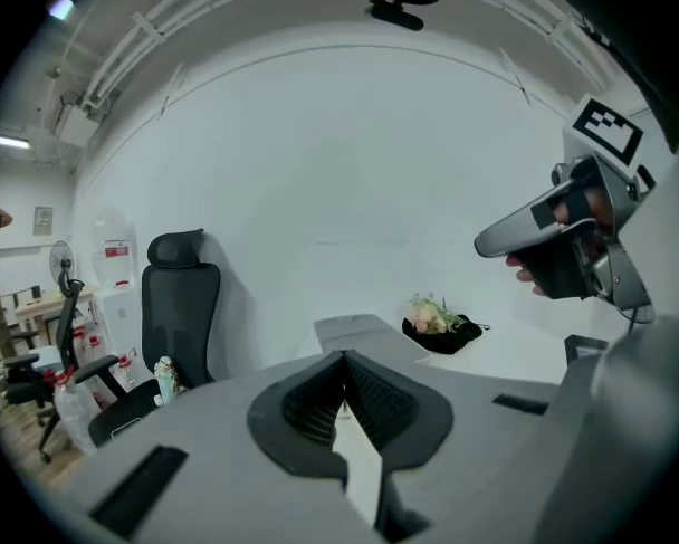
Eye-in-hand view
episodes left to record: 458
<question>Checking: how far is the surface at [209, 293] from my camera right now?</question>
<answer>~21.5 in</answer>
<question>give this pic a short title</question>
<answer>gripper view of a plain white wall</answer>
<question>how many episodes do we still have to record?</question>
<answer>there are 458 episodes left to record.</answer>
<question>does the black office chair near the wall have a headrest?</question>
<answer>yes, it has a black headrest on top.</answer>
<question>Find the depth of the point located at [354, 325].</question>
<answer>~17.4 in</answer>
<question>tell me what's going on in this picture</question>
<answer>a fisheye view past a dark gripper shows a white room with a black office chair, some clear plastic bottles, a black bag with flowers on it, and a hand holding another gripper device on the right.</answer>
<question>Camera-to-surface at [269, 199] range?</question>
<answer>~23.7 in</answer>
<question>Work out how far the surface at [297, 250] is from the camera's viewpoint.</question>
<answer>~24.3 in</answer>
